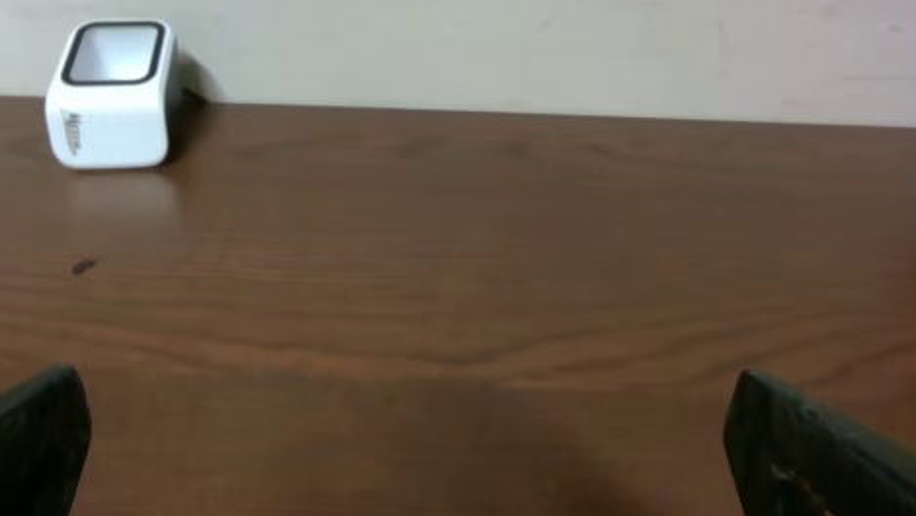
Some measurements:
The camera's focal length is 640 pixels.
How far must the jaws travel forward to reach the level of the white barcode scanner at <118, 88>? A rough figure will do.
39 cm.
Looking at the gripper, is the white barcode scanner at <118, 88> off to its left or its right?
Left.
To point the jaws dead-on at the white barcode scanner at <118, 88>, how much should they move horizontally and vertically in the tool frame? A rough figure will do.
Left: 21 cm; down: 5 cm.
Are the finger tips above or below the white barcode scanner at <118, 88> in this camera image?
Below.
